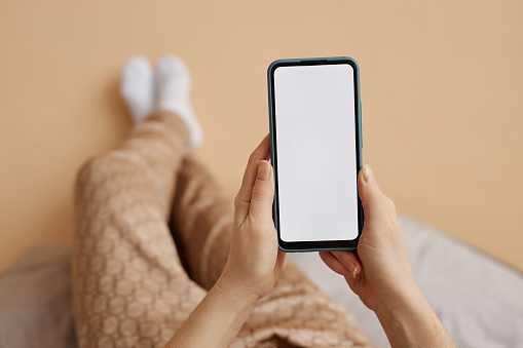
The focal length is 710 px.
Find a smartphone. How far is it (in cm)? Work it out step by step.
Position in the image: (315, 153)
Endpoints: (313, 59), (318, 249)
Span in the image = sqrt((318 - 313)^2 + (249 - 59)^2) = 190 px
True span: about 17.6 cm
Distance = focal length * true span / span in the image = 710 * 17.6 / 190 = 65.8 cm
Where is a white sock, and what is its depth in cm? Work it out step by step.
Position in the image: (177, 93)
Endpoints: (162, 56), (197, 146)
Span in the image = sqrt((197 - 162)^2 + (146 - 56)^2) = 97 px
True span: about 16.4 cm
Distance = focal length * true span / span in the image = 710 * 16.4 / 97 = 120.0 cm
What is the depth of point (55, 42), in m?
1.22
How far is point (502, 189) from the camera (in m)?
1.26
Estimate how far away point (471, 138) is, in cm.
123.9
